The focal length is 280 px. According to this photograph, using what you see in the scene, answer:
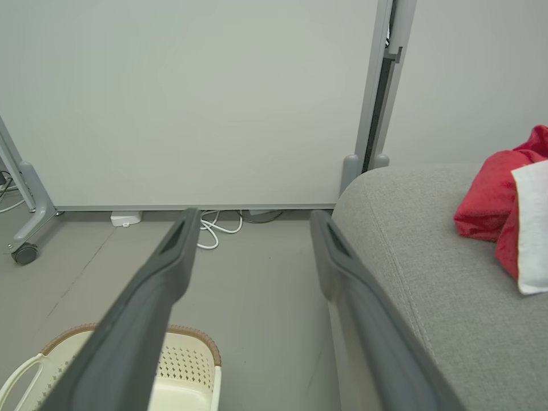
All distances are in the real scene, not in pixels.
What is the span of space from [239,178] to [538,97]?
77.3 cm

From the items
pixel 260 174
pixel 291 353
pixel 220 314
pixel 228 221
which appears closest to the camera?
pixel 291 353

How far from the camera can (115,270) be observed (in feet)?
2.44

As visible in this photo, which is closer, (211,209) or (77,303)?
(77,303)

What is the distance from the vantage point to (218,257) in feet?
2.59

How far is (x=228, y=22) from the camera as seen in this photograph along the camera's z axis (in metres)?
0.58

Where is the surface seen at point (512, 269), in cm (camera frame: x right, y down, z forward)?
(21.8, 5.8, 25.9)

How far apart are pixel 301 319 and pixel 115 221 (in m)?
0.67

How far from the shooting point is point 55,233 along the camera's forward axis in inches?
34.14

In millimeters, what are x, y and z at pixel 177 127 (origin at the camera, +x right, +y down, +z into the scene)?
(-253, -206, 715)

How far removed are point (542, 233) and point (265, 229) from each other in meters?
0.70

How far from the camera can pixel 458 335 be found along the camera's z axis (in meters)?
0.23

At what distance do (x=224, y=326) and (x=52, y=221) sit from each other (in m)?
0.76

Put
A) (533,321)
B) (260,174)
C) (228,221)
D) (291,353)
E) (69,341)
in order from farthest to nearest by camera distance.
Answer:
(228,221) > (260,174) > (291,353) > (69,341) > (533,321)

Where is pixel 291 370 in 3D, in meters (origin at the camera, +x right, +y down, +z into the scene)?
(0.033, 0.322, 0.543)

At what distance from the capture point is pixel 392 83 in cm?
65.7

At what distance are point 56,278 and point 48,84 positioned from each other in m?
0.51

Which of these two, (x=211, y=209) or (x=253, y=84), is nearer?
(x=253, y=84)

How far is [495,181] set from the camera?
0.28m

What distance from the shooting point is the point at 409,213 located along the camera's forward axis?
36.8cm

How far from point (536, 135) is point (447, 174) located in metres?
0.14

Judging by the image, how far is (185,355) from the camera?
18.28 inches

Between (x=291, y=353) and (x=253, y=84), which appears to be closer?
(x=291, y=353)
